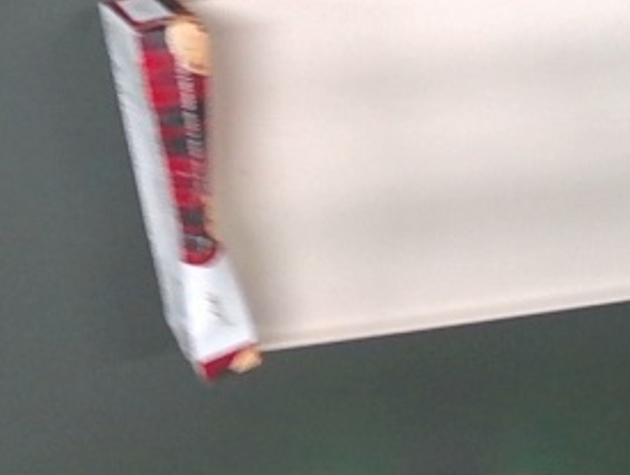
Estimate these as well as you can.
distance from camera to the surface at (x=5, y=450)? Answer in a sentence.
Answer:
From where the picture was taken, the surface at (x=5, y=450) is about 677 mm away.
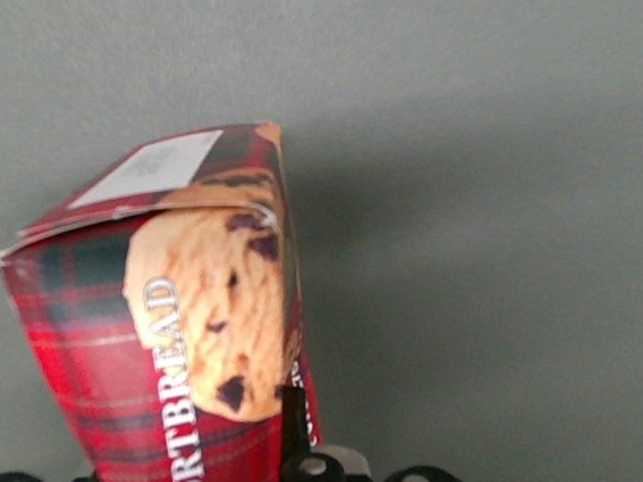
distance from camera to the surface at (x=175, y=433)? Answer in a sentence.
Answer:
From where the picture was taken, the surface at (x=175, y=433) is about 79 mm away.
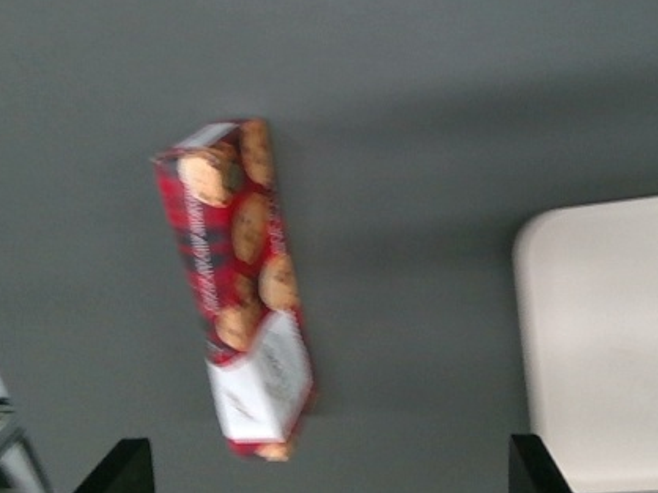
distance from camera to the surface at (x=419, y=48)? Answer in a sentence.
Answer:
From where the picture was taken, the surface at (x=419, y=48) is about 402 mm away.
